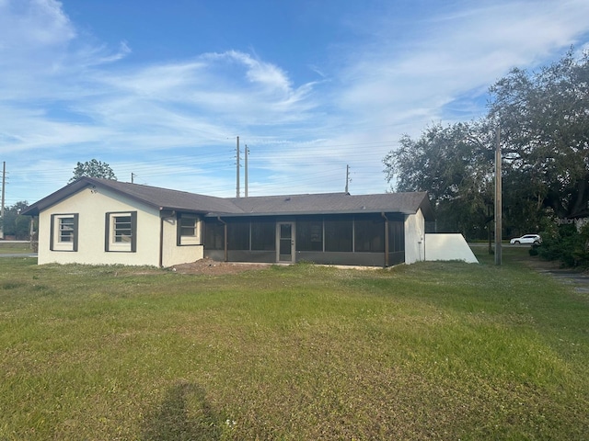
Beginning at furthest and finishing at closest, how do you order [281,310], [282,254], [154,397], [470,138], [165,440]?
[470,138] → [282,254] → [281,310] → [154,397] → [165,440]

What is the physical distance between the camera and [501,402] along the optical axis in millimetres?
3549

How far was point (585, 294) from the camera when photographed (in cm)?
959

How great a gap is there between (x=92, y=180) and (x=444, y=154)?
20.1m

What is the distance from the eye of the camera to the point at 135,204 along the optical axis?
16.6 meters

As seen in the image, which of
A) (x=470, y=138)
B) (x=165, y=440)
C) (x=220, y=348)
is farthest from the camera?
(x=470, y=138)

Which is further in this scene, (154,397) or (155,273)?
(155,273)

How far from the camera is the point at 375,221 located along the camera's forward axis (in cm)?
1562

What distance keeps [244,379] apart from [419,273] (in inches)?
451

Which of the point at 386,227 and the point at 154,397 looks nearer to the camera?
the point at 154,397

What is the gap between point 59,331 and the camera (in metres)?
5.66

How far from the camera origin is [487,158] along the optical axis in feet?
83.4

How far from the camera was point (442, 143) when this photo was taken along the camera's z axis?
86.1 ft

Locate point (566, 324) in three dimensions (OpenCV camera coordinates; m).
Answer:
(4.16, 1.60, 6.31)

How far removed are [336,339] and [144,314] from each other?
3273 millimetres

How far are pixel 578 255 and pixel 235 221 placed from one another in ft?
44.2

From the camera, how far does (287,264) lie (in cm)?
1681

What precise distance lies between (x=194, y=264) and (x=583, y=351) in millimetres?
14397

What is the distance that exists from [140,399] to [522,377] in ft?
11.9

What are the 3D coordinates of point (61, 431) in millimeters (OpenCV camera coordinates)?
(-1750, 1584, 3094)

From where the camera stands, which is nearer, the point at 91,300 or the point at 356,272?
the point at 91,300

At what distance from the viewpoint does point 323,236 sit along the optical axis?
1653 cm

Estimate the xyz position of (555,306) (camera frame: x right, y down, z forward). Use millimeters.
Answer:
(4998, 1648, 7902)
